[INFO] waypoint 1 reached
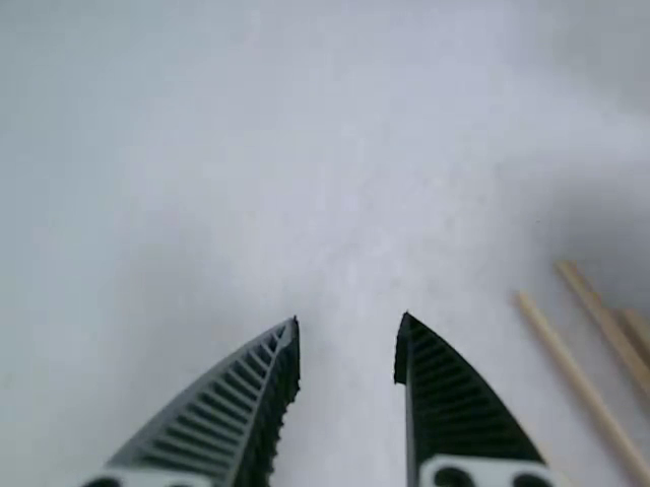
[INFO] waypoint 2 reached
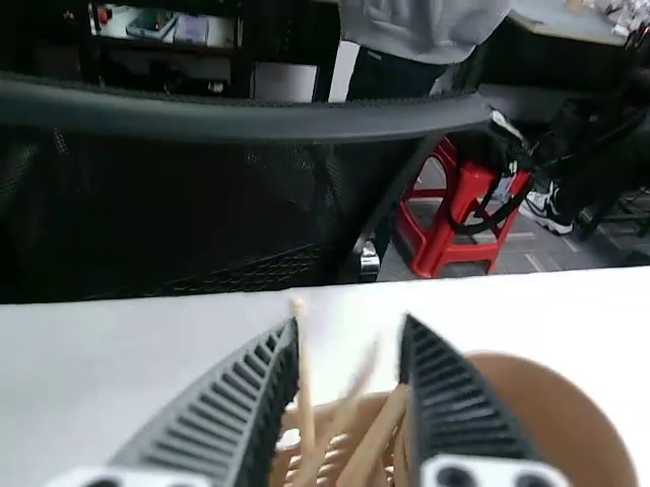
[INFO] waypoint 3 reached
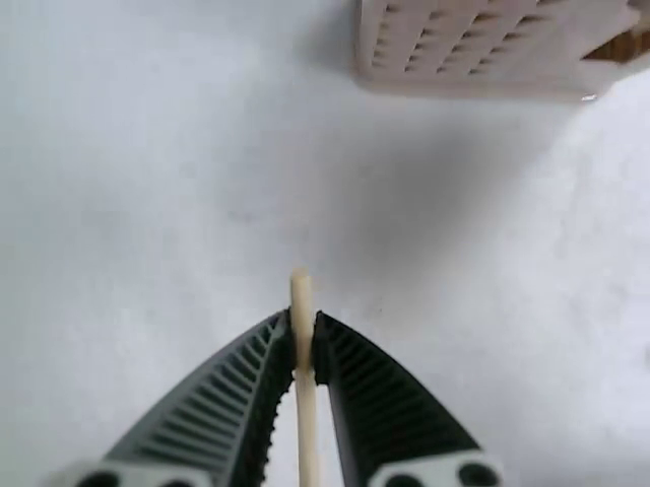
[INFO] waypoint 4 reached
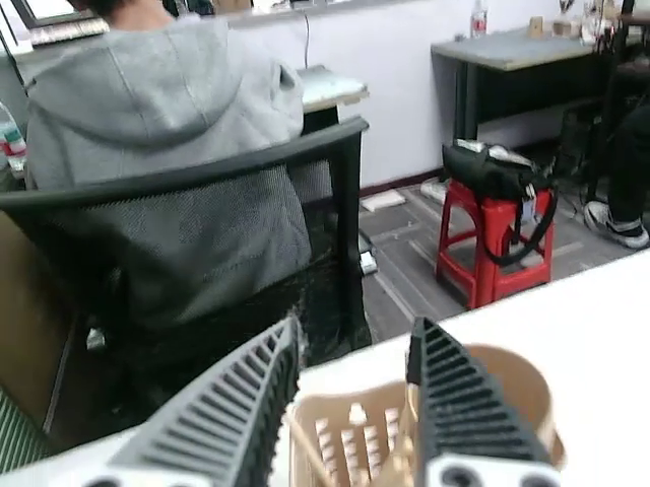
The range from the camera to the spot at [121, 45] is 67 centimetres.
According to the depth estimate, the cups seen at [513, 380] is 27 centimetres from the camera.
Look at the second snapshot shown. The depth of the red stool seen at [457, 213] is 143 centimetres.
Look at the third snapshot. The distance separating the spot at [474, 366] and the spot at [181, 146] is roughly 21 centimetres.
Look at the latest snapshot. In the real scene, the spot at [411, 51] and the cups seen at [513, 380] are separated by 213 centimetres, point to point.
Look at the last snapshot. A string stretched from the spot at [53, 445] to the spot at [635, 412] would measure 116 centimetres.
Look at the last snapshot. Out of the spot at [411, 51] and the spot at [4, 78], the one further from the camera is the spot at [411, 51].
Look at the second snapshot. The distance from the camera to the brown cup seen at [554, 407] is 18 centimetres.
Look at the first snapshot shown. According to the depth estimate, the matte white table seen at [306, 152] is 25 centimetres from the camera.
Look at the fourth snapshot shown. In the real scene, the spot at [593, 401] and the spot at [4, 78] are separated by 188 centimetres, point to point.
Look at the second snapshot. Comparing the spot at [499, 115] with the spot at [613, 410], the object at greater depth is the spot at [499, 115].
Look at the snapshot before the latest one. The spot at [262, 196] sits 26 centimetres from the camera.
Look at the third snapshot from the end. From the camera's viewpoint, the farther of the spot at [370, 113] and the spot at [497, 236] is the spot at [497, 236].
